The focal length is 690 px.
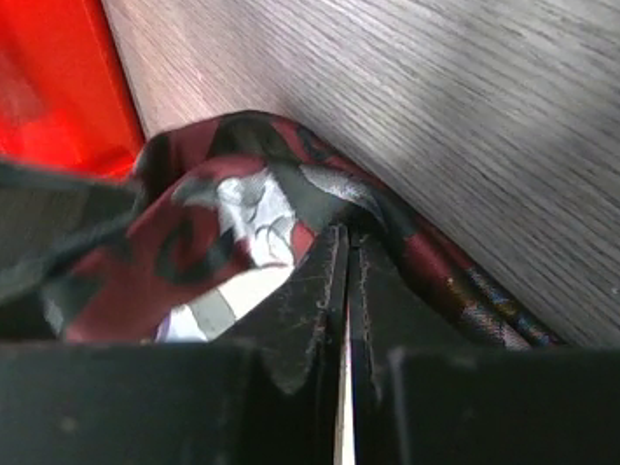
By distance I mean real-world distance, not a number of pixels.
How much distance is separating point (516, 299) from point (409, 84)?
0.041 metres

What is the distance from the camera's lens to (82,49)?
1.077 ft

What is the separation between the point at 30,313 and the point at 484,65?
4.98 inches

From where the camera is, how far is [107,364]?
3.6cm

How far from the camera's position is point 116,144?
1.227ft

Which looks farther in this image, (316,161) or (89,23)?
(89,23)

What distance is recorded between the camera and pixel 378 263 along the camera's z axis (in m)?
0.121

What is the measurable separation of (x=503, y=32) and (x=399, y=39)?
2.6 cm

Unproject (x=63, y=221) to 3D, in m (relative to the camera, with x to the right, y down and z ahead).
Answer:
(-0.055, -0.003, 0.157)

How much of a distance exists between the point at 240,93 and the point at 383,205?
0.080m

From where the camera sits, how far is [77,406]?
3.5cm

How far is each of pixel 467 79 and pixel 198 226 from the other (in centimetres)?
8.6

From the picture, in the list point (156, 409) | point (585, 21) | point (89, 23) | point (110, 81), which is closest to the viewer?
point (156, 409)

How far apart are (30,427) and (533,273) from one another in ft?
0.289

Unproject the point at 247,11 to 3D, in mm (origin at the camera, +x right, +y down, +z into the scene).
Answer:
(-15, -54, 164)

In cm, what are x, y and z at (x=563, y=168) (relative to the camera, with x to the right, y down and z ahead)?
(3.4, -0.9, 9.0)

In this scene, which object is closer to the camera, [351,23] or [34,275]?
[351,23]

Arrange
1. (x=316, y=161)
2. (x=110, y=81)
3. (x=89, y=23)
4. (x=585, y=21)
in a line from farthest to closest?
1. (x=110, y=81)
2. (x=89, y=23)
3. (x=316, y=161)
4. (x=585, y=21)

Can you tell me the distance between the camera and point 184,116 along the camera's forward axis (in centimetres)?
27.3

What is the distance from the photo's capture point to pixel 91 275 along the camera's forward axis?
0.159 meters

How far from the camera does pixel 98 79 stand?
34.3 centimetres

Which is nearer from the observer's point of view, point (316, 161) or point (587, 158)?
point (587, 158)

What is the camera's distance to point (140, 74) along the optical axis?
314mm
